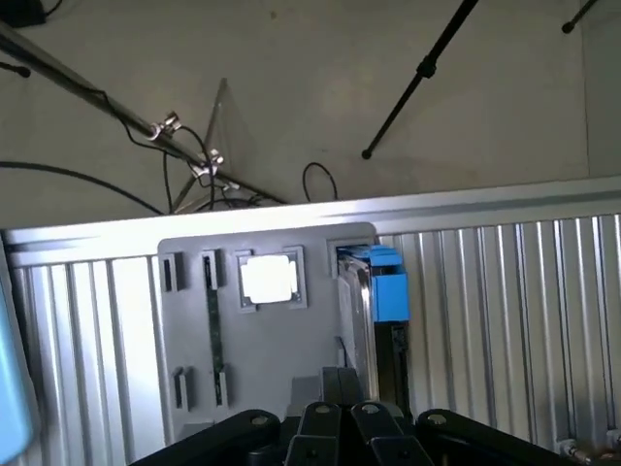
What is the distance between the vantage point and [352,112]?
119.9 cm

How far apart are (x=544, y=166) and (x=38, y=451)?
4.583 feet

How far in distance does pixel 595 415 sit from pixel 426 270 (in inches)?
8.77

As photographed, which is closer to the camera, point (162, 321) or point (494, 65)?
point (162, 321)

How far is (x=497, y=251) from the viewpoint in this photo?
1.234ft

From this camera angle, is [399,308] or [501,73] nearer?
[399,308]

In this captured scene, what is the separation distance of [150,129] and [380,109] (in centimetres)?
85.0

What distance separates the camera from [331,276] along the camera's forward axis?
0.363 metres

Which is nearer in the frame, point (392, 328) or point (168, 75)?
point (392, 328)

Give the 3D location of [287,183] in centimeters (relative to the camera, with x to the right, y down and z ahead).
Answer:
(-6.9, -16.6, 118.8)

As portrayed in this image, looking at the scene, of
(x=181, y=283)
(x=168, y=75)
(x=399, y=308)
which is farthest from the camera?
(x=168, y=75)

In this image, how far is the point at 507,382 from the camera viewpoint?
0.376m

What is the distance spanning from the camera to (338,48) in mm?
1200

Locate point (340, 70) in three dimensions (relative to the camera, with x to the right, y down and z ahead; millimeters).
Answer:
(96, -527, 1199)

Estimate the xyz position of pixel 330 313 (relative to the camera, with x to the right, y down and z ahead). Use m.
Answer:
(0.020, 0.072, 0.364)

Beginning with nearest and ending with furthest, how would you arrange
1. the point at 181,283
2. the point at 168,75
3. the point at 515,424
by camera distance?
the point at 181,283, the point at 515,424, the point at 168,75

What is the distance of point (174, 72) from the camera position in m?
1.184

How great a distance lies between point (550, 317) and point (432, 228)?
0.150m

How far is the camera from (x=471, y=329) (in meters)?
0.375

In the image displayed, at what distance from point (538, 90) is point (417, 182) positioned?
0.496m

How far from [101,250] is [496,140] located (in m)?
1.208

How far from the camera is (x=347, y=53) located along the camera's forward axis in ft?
3.941

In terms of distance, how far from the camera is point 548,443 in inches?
14.78
